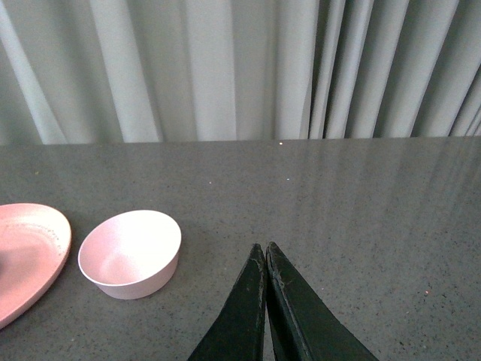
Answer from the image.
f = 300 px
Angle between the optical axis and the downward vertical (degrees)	58 deg
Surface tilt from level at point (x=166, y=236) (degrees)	62 deg
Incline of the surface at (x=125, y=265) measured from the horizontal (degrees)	3 deg
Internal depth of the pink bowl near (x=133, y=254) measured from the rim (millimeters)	40 millimeters
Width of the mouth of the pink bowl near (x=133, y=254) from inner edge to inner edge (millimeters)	108 millimeters
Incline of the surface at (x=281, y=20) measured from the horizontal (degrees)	83 deg
